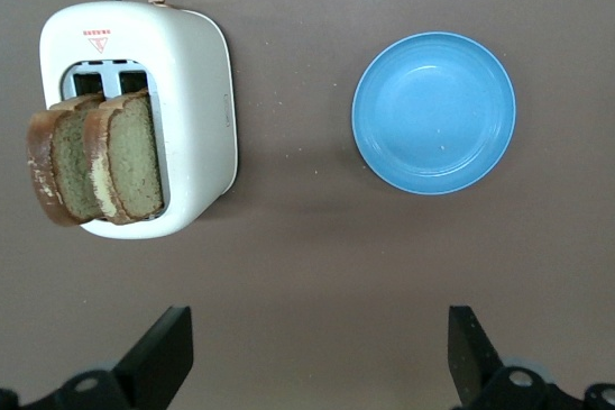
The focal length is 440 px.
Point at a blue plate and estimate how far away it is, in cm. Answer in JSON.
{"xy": [433, 101], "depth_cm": 54.0}
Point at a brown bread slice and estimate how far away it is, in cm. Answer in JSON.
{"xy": [55, 143], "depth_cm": 33.3}
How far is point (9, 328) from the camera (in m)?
0.623
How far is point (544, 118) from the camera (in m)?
0.549
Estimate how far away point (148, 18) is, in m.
0.381
